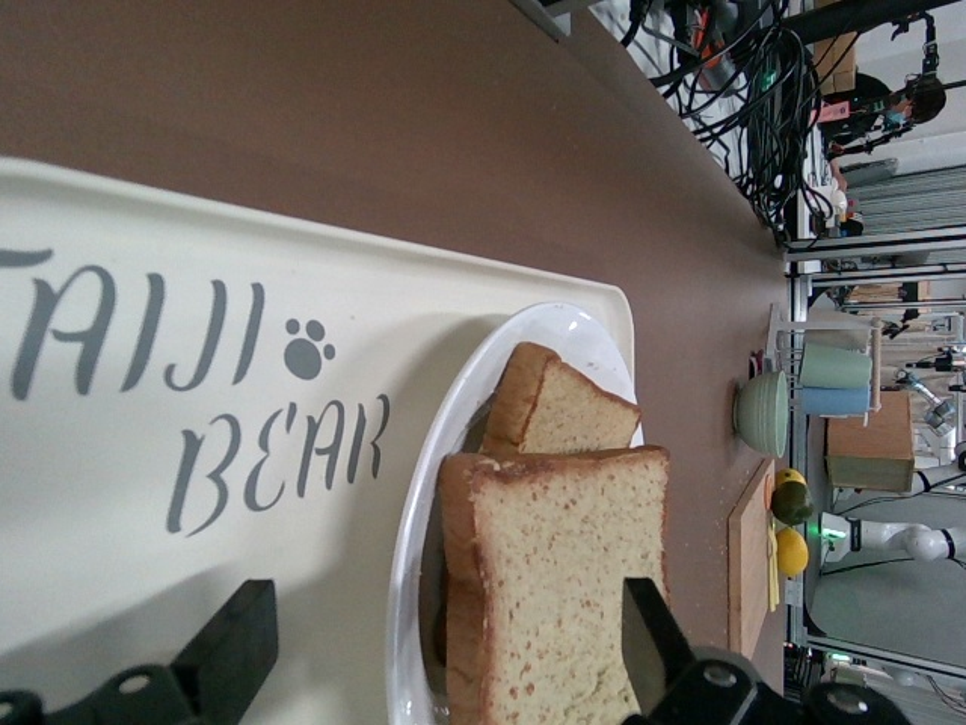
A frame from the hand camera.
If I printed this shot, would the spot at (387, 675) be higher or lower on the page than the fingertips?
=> Lower
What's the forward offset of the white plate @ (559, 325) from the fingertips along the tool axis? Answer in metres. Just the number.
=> 0.11
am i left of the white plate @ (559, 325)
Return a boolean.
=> True
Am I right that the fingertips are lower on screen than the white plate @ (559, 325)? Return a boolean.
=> True
